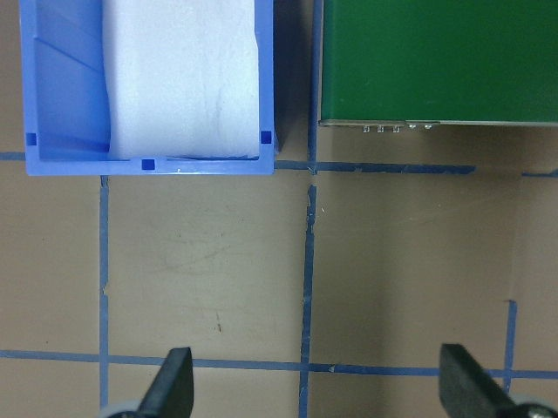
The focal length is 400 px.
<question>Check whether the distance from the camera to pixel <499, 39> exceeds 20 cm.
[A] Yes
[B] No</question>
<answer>[A] Yes</answer>
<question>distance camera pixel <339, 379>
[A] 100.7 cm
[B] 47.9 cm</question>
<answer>[B] 47.9 cm</answer>
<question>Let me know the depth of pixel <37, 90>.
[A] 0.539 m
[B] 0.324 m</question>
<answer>[B] 0.324 m</answer>
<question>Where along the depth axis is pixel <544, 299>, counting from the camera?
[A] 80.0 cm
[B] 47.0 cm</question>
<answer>[B] 47.0 cm</answer>
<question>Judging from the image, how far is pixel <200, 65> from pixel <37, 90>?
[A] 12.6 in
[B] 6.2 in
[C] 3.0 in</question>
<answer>[B] 6.2 in</answer>
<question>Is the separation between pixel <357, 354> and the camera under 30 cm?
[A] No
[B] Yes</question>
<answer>[A] No</answer>
